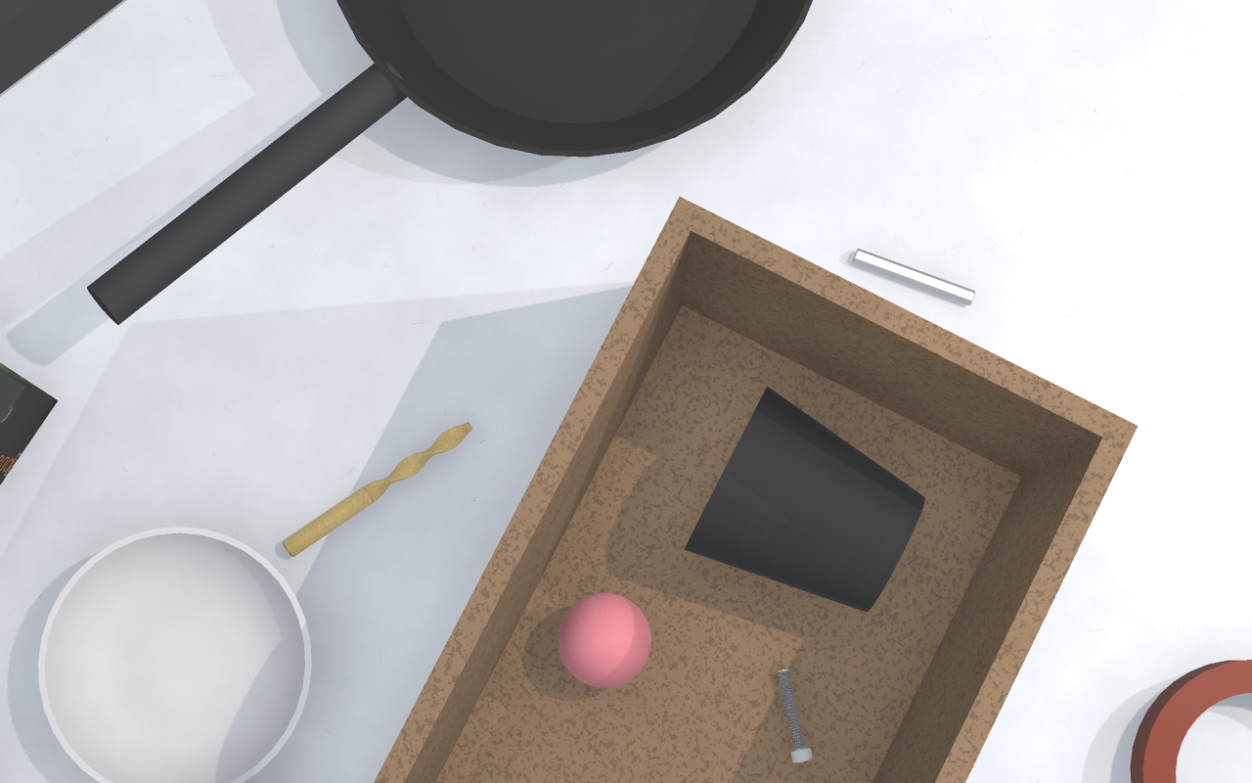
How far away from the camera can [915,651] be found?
3.057 feet

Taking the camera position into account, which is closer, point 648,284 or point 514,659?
point 648,284

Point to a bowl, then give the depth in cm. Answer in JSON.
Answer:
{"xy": [174, 661], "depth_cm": 93.3}

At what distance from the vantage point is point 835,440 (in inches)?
34.87

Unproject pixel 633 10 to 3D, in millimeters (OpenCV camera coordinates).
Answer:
(4, -185, 973)

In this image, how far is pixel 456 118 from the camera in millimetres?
928

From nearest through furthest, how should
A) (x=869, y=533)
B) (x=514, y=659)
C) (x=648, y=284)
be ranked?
(x=648, y=284)
(x=869, y=533)
(x=514, y=659)

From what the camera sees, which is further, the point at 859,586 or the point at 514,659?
the point at 514,659

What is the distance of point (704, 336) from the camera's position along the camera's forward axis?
3.125ft

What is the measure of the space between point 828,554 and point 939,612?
9.4 centimetres

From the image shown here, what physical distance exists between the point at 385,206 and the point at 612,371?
229 mm

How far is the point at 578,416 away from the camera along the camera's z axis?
2.558 ft

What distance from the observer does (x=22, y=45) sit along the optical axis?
1928 millimetres

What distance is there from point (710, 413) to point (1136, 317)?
8.22 inches

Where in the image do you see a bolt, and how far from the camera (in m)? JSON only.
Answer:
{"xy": [795, 728], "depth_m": 0.921}

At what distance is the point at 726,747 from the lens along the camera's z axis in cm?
92.7

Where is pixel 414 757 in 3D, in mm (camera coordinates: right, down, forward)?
(-81, 139, 763)

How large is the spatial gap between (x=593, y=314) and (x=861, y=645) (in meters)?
0.201

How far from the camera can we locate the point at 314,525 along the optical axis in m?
0.936
